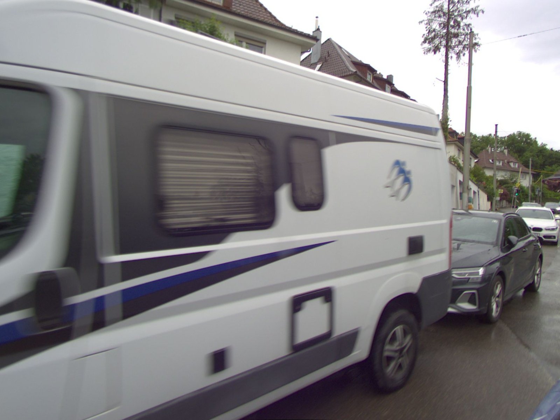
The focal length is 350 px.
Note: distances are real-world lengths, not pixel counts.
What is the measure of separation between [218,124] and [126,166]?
52 centimetres

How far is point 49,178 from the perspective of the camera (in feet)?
4.34

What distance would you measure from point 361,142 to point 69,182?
1.91 meters

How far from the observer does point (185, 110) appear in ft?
5.61

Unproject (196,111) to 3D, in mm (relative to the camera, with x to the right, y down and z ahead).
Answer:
(-433, -492, 1820)

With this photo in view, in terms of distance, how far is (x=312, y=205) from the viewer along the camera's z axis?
7.50 feet

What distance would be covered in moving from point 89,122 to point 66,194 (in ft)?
1.00

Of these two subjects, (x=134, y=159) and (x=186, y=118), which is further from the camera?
(x=186, y=118)

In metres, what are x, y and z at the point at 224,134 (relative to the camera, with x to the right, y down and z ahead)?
(-0.28, -0.37, 1.79)

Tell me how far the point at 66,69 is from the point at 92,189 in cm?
48

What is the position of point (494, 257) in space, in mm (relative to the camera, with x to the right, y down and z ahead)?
(2893, 613, 4595)

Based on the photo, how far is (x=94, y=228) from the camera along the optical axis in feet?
4.74

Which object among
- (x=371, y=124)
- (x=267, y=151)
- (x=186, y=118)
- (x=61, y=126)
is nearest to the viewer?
(x=61, y=126)

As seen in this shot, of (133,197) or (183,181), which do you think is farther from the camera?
(183,181)

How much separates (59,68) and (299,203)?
135 centimetres

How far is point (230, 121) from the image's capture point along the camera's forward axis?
1817 mm

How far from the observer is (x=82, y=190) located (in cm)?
142

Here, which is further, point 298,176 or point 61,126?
point 298,176

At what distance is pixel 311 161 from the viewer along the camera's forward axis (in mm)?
2403

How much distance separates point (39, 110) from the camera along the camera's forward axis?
4.51 ft

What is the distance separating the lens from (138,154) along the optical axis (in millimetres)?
1580

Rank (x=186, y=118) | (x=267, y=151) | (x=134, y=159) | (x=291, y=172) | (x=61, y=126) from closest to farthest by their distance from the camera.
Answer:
(x=61, y=126), (x=134, y=159), (x=186, y=118), (x=267, y=151), (x=291, y=172)

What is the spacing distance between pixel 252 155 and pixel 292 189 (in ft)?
1.00
